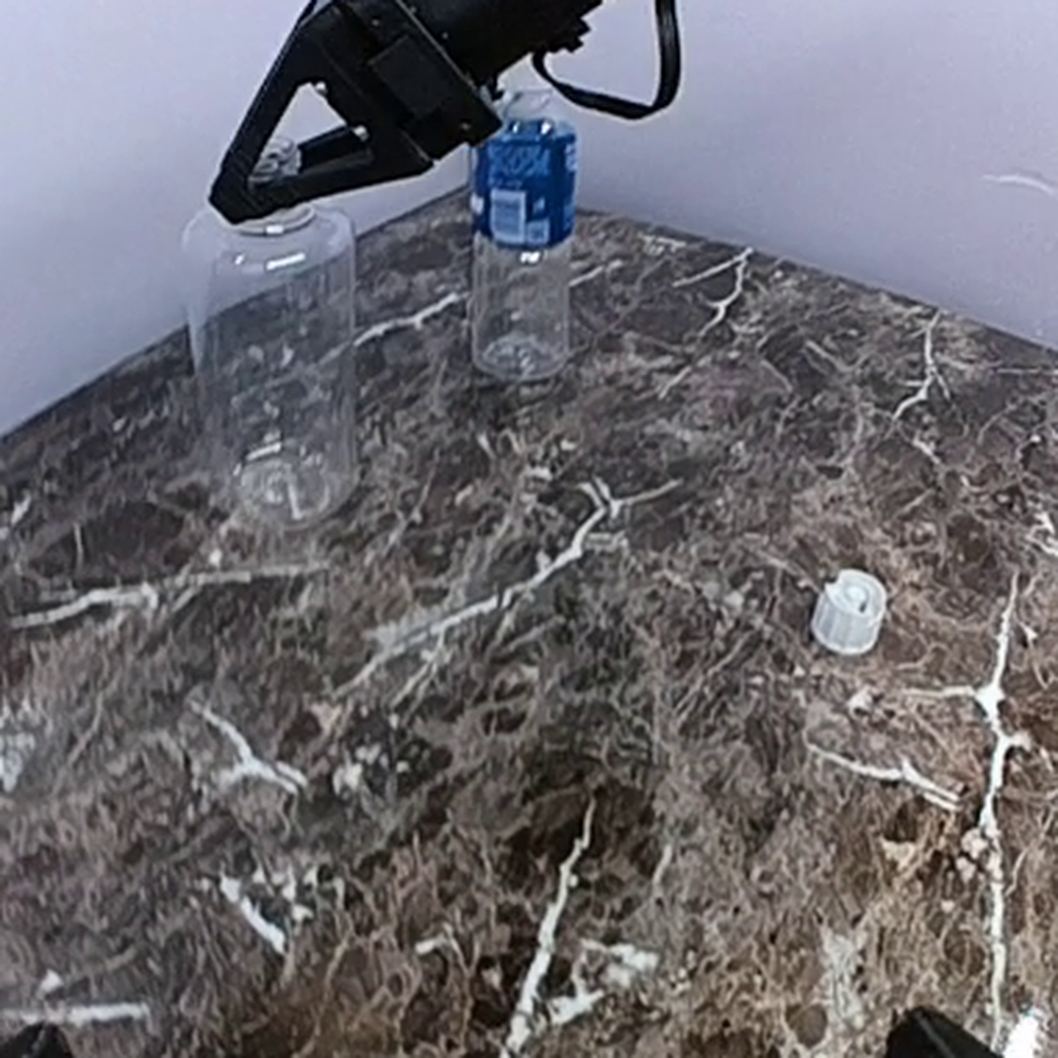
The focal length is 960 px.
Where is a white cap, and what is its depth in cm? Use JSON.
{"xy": [853, 603], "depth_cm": 41.0}
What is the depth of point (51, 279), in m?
0.603
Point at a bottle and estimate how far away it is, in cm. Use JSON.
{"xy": [526, 170], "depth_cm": 51.1}
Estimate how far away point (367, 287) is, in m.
0.720
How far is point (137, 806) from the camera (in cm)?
36.9
